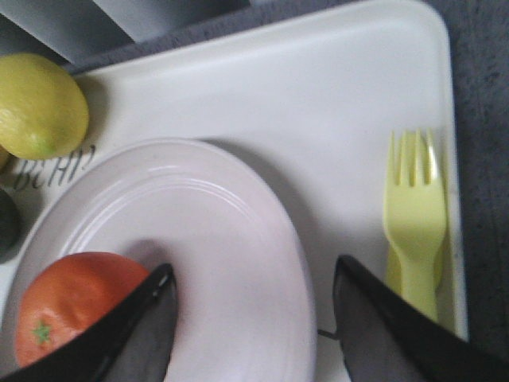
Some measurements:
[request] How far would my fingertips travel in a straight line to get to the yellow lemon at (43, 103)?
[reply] 20.1 cm.
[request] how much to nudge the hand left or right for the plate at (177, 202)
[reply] Left 4.7 cm.
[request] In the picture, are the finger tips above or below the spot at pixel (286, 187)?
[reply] Below.
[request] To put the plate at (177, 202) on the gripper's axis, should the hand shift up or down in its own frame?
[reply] Down.
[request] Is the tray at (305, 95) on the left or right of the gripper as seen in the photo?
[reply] Right.
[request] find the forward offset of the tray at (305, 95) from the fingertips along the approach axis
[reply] 12.0 cm.
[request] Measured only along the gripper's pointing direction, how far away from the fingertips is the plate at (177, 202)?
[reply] 11.3 cm.
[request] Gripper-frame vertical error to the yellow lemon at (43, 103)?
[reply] Up 3.1 cm.
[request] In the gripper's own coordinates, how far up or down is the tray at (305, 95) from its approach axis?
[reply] Up 4.0 cm.
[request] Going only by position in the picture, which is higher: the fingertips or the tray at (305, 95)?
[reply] The tray at (305, 95).
